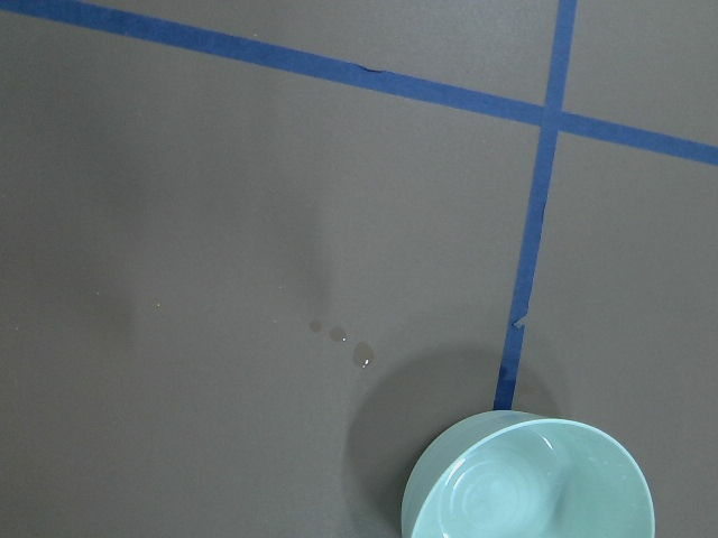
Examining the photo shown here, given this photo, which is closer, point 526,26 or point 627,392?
point 526,26

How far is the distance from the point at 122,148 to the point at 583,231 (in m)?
0.226

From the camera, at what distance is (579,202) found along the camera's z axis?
0.882ft

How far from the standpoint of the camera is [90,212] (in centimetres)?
22.5

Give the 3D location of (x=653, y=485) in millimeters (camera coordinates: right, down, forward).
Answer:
(167, 122, 293)

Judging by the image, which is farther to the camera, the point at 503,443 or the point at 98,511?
the point at 503,443

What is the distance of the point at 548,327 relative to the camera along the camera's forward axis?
27.2 cm

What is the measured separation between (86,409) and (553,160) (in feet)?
0.824

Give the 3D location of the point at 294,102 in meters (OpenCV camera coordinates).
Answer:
(-0.029, -0.077, 0.237)

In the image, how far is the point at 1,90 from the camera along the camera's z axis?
21.4 centimetres

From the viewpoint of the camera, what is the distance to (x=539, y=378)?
273 mm

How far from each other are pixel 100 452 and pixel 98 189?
0.117m

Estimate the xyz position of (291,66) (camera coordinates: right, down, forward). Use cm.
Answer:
(-3.1, -9.3, 23.6)

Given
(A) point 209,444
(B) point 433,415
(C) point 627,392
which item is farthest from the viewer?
(C) point 627,392

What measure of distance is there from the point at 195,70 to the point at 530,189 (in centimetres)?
16.8

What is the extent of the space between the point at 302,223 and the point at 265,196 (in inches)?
0.82

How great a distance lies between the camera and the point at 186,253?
23.4 centimetres

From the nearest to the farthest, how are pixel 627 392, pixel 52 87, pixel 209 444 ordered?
pixel 52 87, pixel 209 444, pixel 627 392

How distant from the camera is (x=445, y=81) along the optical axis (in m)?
0.249

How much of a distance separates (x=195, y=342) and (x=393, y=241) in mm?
103

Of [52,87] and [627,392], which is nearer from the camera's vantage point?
[52,87]

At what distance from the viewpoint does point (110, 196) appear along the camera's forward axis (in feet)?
0.742

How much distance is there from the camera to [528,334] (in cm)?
27.0
